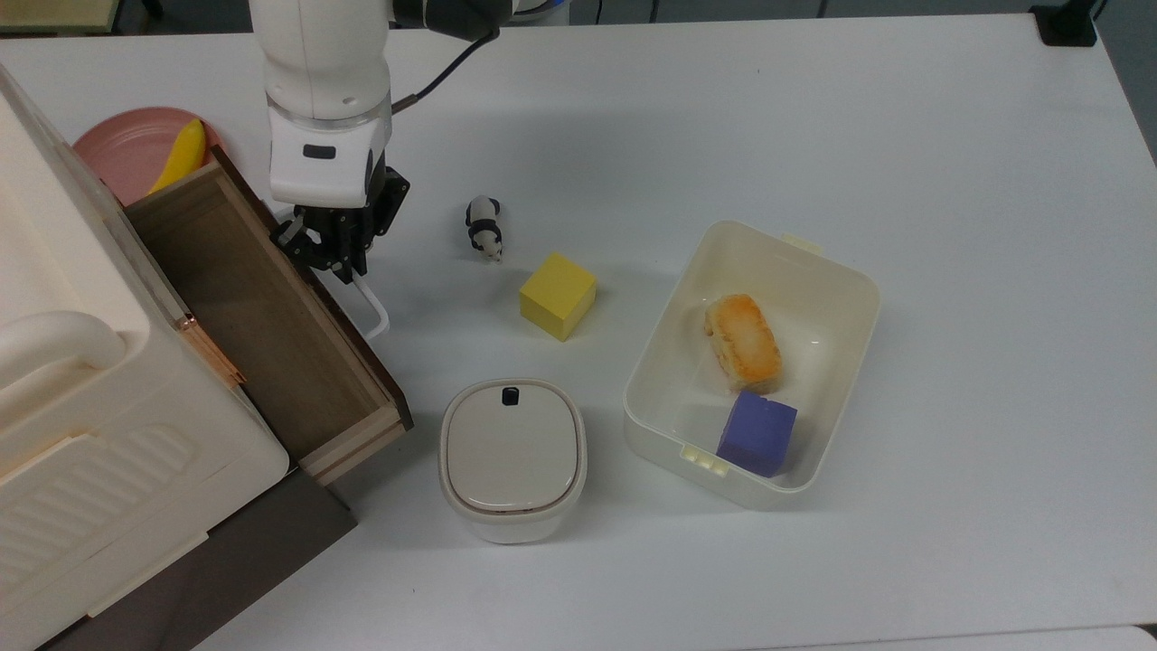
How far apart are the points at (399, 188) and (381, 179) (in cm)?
6.6
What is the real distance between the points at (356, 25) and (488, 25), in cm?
11.3
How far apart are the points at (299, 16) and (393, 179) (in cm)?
23.4
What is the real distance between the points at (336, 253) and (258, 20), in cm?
24.5
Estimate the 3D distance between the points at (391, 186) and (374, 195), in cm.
7.0
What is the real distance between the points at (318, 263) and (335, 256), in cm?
2.0
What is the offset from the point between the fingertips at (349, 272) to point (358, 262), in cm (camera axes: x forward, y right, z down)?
-1.3, 1.2, -0.8
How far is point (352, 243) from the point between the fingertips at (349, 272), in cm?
3.8
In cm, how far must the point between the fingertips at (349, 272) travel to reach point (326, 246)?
5.4
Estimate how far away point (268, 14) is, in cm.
49.0
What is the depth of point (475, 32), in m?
0.586
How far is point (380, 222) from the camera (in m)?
0.731
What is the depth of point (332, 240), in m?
0.701
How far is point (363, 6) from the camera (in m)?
0.497
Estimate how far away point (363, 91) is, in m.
0.551
